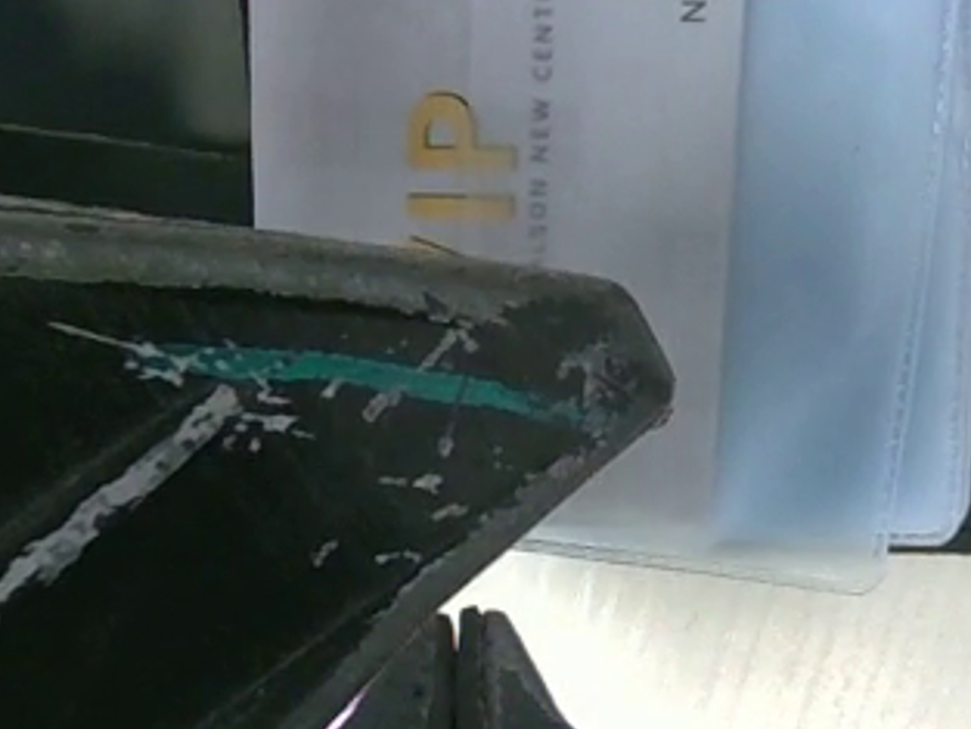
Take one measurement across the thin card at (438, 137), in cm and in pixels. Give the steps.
Real size ≈ 5.5 cm
Endpoints: (254, 135), (734, 141)
Apparent size = √((734 − 254)² + (141 − 135)²) = 480 px
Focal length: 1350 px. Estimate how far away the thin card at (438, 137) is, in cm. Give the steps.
Depth = focal length × real size ÷ apparent size = 1350 × 5.5 ÷ 480 = 15.5 cm
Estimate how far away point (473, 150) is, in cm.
15.4
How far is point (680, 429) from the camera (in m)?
0.16
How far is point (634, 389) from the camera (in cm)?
10.9
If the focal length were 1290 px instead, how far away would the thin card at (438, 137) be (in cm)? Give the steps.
Depth = focal length × real size ÷ apparent size = 1290 × 5.5 ÷ 480 = 14.8 cm
